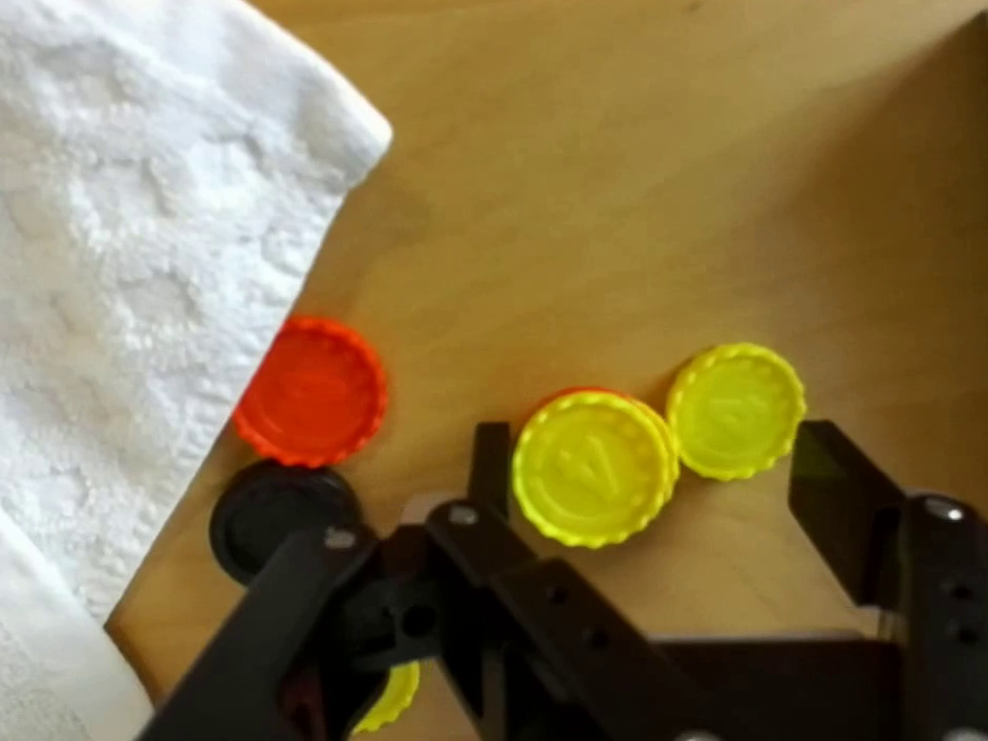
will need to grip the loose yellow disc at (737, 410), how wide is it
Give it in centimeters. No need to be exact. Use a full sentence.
The estimated width of the loose yellow disc at (737, 410) is 3 cm.
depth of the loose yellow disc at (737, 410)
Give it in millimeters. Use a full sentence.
The depth of the loose yellow disc at (737, 410) is 172 mm.
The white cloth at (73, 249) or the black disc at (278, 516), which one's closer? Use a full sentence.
Between the black disc at (278, 516) and the white cloth at (73, 249), the one closer to the camera is the white cloth.
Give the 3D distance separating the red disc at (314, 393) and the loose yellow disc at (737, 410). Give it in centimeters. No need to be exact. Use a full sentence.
The 3D distance between the red disc at (314, 393) and the loose yellow disc at (737, 410) comes to 9 cm.
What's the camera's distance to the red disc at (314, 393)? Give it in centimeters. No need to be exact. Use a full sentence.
From where the picture was taken, the red disc at (314, 393) is about 16 cm away.
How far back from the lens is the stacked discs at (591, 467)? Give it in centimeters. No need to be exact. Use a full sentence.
In camera coordinates, the stacked discs at (591, 467) has a depth of 17 cm.
